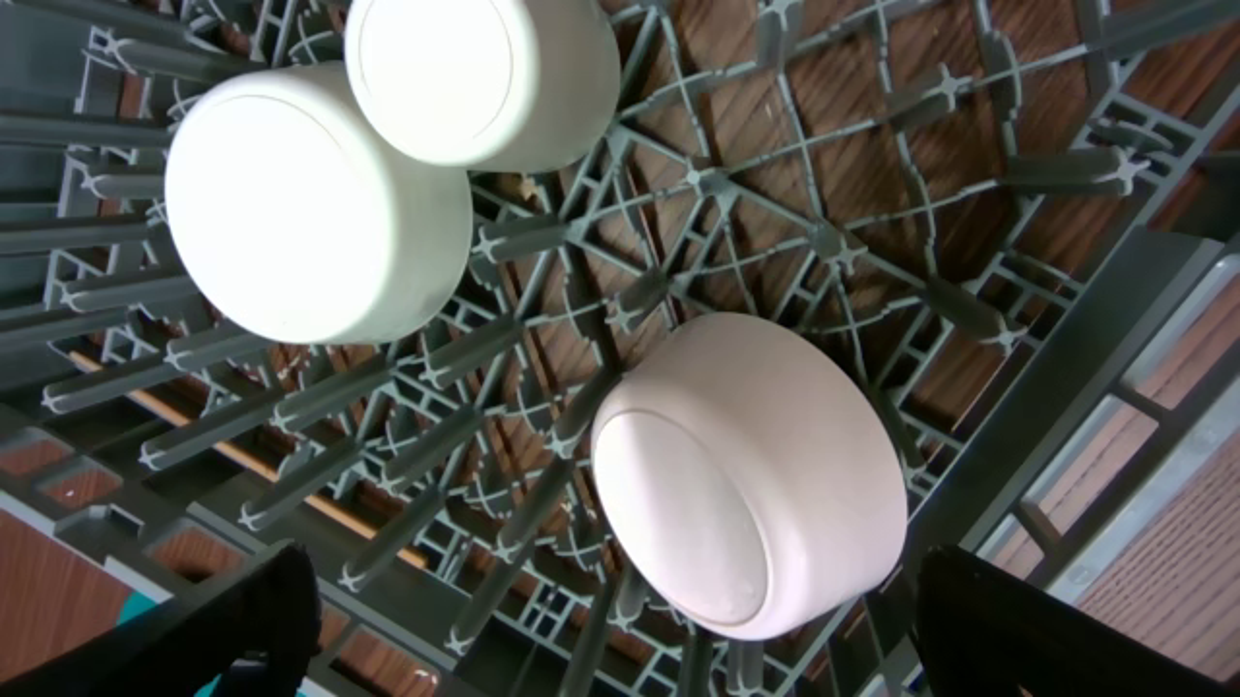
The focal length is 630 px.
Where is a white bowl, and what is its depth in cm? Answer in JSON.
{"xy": [750, 481], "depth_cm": 18.3}
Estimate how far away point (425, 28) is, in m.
0.166
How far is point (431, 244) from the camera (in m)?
0.237
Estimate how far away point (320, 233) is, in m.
0.222
